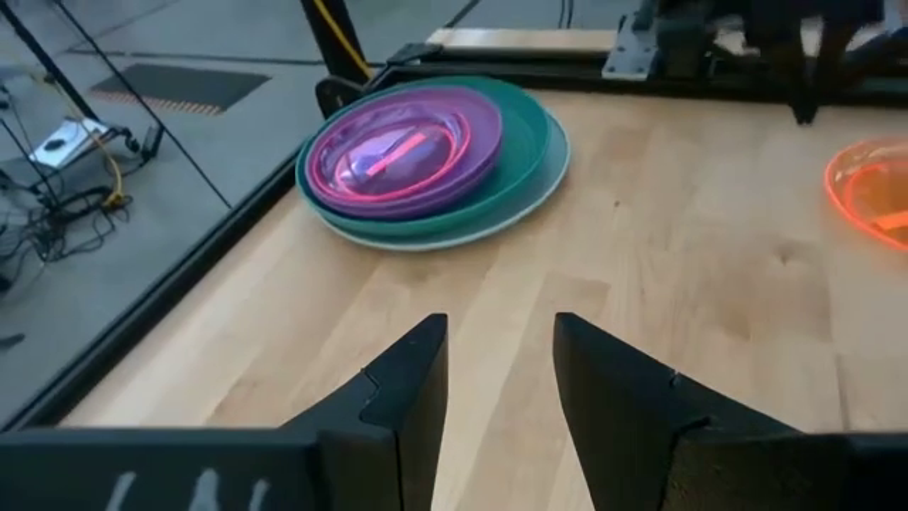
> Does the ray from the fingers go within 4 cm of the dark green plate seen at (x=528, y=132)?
nope
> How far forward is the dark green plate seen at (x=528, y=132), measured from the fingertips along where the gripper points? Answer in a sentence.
The fingertips would draw level with the dark green plate seen at (x=528, y=132) after a forward move of 0.356 m.
